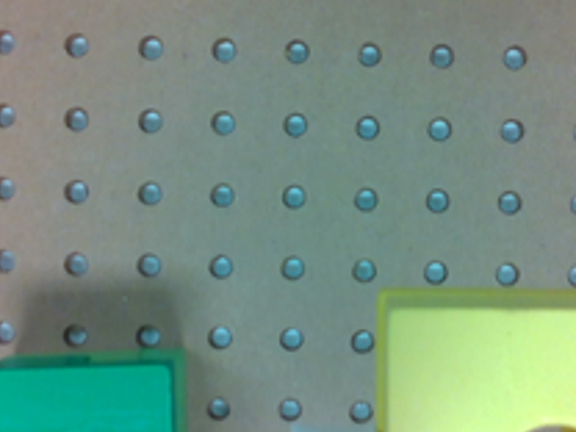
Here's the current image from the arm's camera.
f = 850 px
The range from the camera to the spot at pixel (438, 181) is 0.29 meters.
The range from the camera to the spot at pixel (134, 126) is 0.30 meters.
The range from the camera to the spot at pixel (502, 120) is 0.29 meters.
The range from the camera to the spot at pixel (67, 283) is 0.30 meters.
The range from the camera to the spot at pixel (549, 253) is 0.29 meters.
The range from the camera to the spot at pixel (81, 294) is 0.30 meters.
